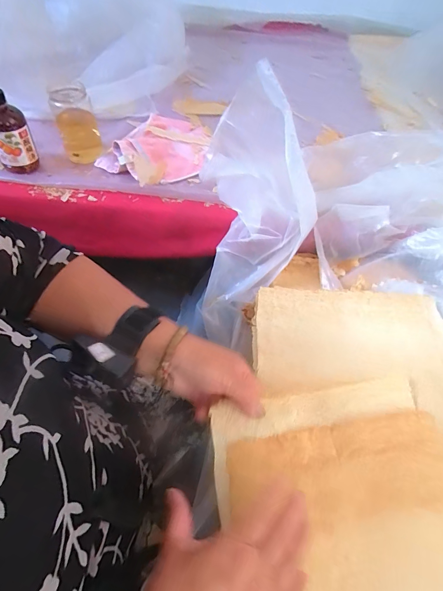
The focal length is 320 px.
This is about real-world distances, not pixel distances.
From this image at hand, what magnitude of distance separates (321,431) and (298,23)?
4.975ft

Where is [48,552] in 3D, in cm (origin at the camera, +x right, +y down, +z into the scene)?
(-12.3, 18.3, 22.9)

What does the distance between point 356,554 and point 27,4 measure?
1179 millimetres

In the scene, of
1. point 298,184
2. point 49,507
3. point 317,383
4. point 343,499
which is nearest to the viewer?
point 49,507

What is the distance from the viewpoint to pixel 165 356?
1.110 ft

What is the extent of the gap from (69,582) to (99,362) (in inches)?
6.55

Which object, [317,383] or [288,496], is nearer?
[288,496]

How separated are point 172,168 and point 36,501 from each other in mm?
616

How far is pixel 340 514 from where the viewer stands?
1.112 ft

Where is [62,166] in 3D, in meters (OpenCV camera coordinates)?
(-0.332, -0.268, 0.667)

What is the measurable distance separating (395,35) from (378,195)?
946 mm

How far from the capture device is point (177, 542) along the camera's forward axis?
0.271 meters

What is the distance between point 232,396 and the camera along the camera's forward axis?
35.7cm

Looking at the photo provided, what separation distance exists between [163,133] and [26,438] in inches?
27.25

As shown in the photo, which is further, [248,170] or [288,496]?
[248,170]

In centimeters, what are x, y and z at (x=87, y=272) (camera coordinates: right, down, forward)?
(-15.7, -2.7, 37.5)

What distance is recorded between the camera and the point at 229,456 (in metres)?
0.338

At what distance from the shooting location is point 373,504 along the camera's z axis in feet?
1.138

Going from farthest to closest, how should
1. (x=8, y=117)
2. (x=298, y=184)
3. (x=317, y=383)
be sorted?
(x=8, y=117)
(x=298, y=184)
(x=317, y=383)

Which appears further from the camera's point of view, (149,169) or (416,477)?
(149,169)

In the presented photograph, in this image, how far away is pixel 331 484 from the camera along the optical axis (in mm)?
354

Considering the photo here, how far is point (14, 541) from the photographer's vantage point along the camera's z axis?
0.643 feet

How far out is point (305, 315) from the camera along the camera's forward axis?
1.690 ft
